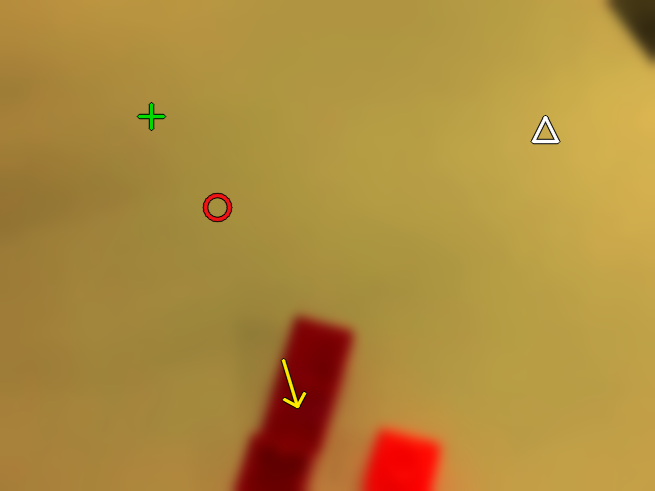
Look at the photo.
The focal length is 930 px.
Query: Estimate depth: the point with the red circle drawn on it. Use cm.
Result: About 26.4 cm.
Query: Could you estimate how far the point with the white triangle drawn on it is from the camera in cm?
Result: About 27.8 cm.
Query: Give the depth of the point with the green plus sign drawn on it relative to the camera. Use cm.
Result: About 28.2 cm.
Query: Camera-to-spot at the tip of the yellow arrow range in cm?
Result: About 22.3 cm.
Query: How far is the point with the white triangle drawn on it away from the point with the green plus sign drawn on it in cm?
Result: About 11.8 cm.
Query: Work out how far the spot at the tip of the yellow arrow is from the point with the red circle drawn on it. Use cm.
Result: About 6.9 cm.
